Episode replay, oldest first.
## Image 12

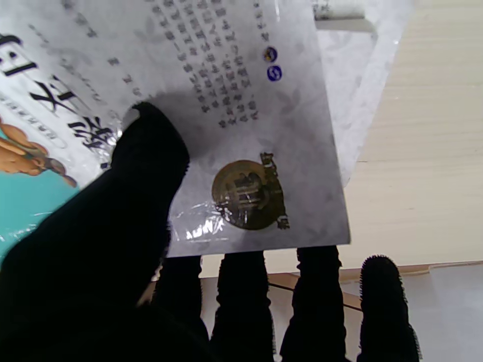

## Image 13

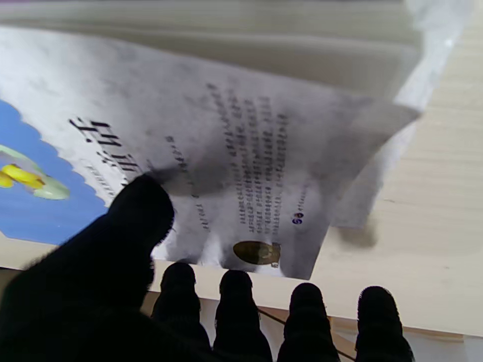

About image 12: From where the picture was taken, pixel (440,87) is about 4.6 inches away.
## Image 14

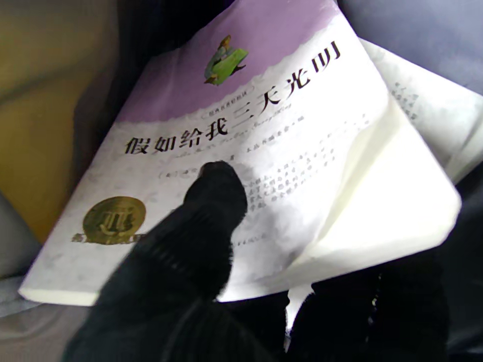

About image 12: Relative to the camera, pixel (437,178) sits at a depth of 6.9 inches.
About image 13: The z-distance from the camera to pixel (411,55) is 2.9 inches.
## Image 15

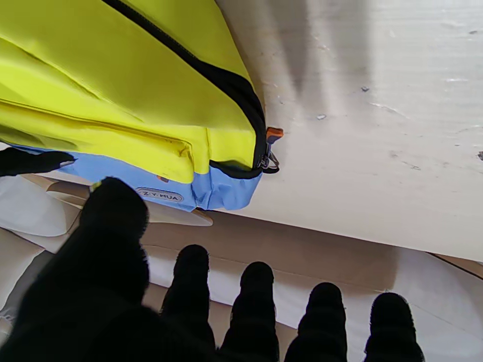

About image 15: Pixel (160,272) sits 25.3 inches from the camera.
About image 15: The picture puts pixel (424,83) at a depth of 6.8 inches.
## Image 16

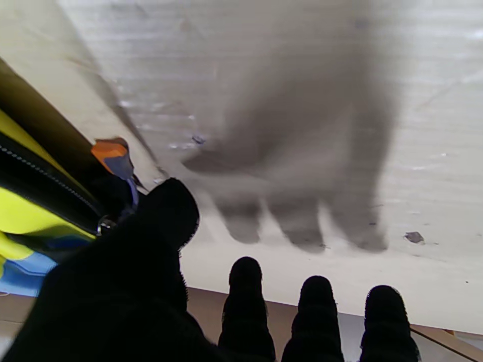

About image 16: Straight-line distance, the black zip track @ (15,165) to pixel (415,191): 5.8 inches.
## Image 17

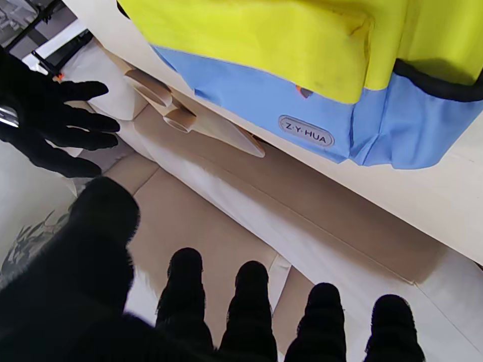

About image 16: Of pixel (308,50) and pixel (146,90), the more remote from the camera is pixel (146,90).
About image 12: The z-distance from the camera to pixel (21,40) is 3.7 inches.
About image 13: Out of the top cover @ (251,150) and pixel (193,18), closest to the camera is pixel (193,18).
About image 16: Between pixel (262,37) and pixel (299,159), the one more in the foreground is pixel (262,37).
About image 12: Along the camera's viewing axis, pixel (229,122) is 4.3 inches out.
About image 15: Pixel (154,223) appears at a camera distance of 28.9 inches.
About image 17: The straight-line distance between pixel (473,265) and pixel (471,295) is 2.0 inches.
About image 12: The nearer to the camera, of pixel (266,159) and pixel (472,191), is pixel (266,159).
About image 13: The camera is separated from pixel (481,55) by 2.8 inches.
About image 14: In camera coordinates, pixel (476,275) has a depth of 4.4 inches.
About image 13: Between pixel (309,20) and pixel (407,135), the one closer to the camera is pixel (309,20).
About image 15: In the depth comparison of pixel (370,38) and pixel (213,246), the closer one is pixel (370,38).
